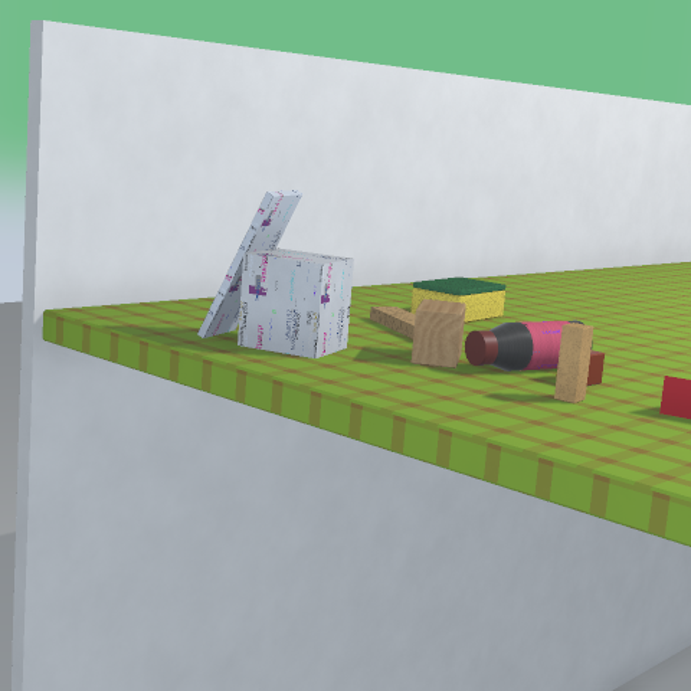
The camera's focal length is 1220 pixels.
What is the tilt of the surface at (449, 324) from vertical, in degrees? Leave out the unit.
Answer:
0
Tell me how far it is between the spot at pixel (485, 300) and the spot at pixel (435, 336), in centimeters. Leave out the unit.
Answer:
27.7
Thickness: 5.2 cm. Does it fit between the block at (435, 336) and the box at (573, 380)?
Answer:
yep
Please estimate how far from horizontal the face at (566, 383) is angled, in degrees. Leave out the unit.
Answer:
90
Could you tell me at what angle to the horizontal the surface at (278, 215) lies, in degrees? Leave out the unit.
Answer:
66
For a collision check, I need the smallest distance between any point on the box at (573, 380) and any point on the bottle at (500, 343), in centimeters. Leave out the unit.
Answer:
7.0
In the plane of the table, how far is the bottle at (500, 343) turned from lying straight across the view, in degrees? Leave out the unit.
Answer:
31
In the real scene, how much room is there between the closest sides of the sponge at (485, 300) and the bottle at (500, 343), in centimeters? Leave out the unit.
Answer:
18.1
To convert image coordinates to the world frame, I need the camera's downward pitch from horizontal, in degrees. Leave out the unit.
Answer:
11
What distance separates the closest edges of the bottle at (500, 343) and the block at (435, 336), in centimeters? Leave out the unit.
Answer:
0.5
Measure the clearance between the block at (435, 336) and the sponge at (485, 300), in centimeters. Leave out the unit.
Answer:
16.6
